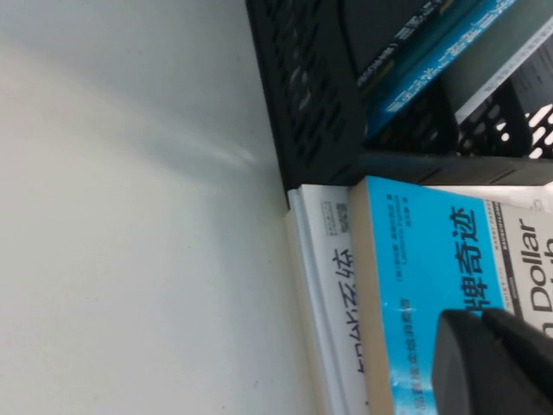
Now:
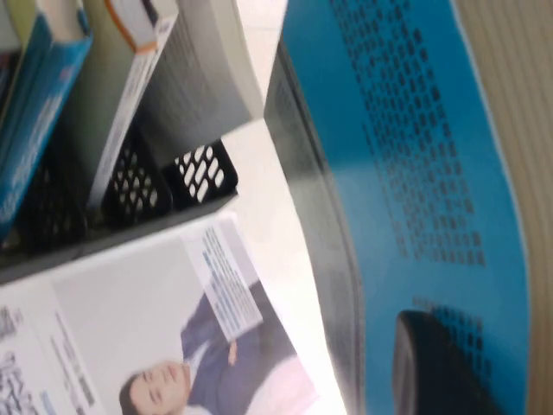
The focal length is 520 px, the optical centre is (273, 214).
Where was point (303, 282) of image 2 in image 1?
out of view
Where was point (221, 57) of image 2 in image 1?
out of view
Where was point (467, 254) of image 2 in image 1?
moved
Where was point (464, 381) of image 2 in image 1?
on the gripper
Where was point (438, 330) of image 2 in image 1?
on the gripper
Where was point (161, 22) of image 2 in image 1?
out of view
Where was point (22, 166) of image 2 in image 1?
[464, 39]
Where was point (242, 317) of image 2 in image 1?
out of view
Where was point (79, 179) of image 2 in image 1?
[454, 101]
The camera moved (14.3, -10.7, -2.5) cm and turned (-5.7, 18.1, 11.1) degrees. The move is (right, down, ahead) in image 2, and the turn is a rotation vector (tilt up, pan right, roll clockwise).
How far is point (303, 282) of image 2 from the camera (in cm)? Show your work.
Match in image 1: out of view, so can't triangulate
Estimated depth: about 66.7 cm
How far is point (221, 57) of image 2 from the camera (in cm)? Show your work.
Match in image 1: out of view, so can't triangulate
Estimated depth: about 37.6 cm
